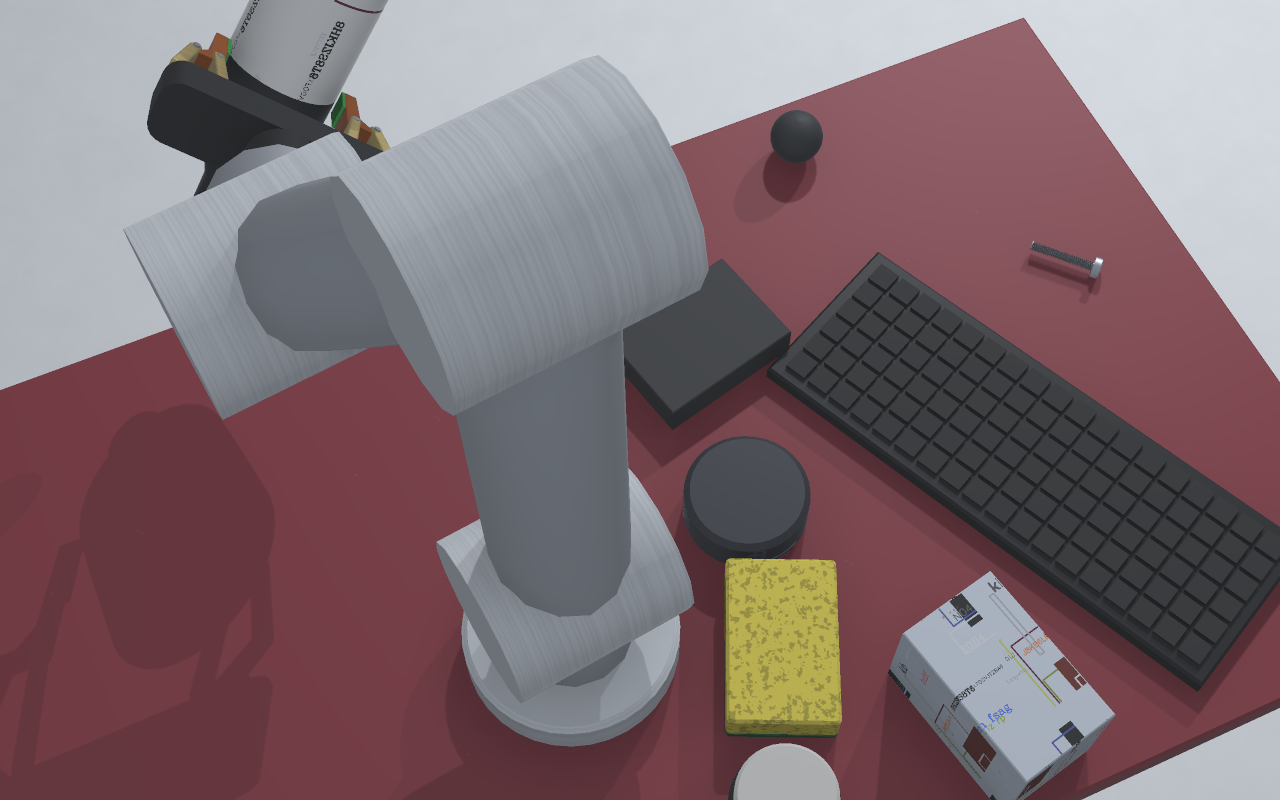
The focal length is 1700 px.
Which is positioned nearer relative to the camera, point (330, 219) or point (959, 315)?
point (330, 219)

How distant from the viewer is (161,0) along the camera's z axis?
244.0 cm

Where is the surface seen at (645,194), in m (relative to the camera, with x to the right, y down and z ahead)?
(0.002, -0.079, 0.653)

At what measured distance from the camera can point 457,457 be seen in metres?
1.184

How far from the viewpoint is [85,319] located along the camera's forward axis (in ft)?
7.193

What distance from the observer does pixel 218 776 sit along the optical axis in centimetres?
108.0

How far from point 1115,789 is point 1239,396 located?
32.64 inches

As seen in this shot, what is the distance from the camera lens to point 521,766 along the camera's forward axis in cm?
108.2

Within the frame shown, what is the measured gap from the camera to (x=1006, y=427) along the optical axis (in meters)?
1.173

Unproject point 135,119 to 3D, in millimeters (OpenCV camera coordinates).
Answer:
(-696, -387, 2342)

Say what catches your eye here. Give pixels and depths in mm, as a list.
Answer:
- box (702, 345): 1194 mm
- can (746, 499): 1129 mm

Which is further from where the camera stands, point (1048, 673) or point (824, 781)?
point (1048, 673)

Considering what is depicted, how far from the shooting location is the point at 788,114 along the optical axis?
127.5cm

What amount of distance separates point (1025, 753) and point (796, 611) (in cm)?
17.2

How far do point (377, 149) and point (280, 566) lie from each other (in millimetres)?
303

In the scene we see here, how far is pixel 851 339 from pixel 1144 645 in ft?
0.946

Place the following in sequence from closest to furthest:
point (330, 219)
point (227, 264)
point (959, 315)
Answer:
point (330, 219) → point (227, 264) → point (959, 315)

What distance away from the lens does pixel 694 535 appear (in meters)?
1.140
